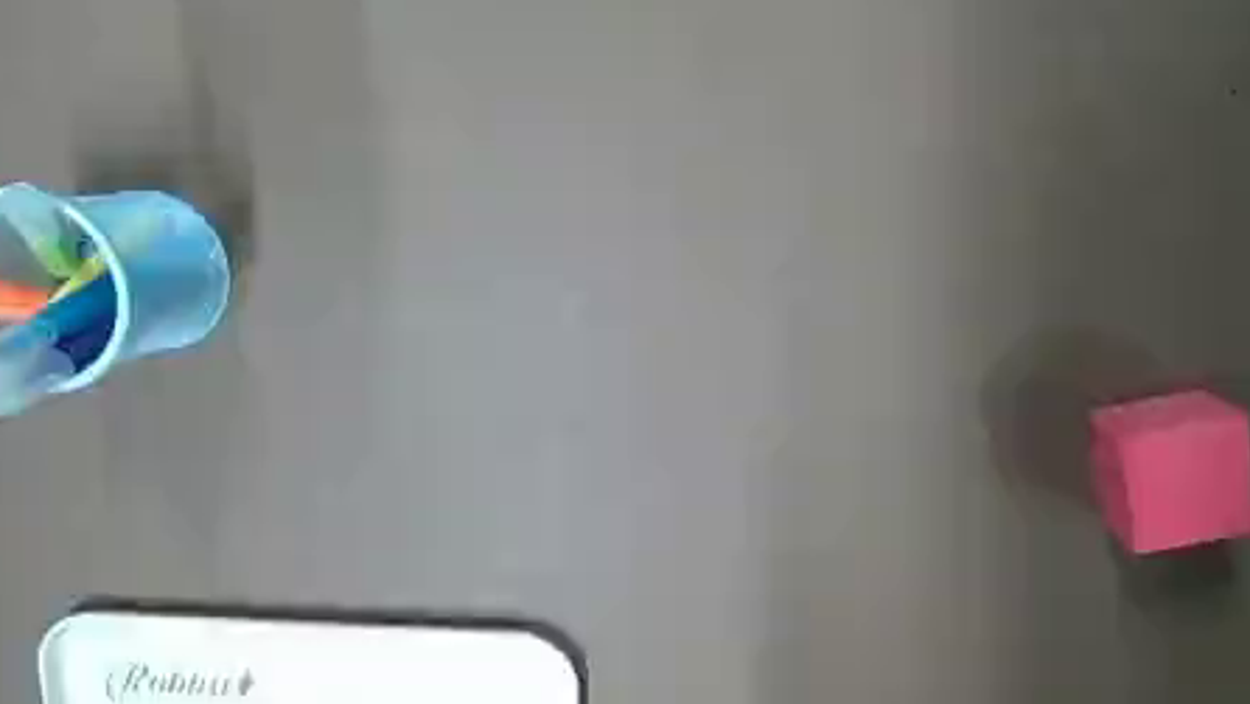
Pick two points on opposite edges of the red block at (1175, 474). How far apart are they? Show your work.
True size: about 7.9 cm
Edge pixels: (1161, 395), (1188, 544)
Size in the image = sqrt((1188 - 1161)^2 + (544 - 395)^2) = 151 px
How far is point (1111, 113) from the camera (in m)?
0.54
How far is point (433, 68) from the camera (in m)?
0.54
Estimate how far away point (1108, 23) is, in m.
0.53
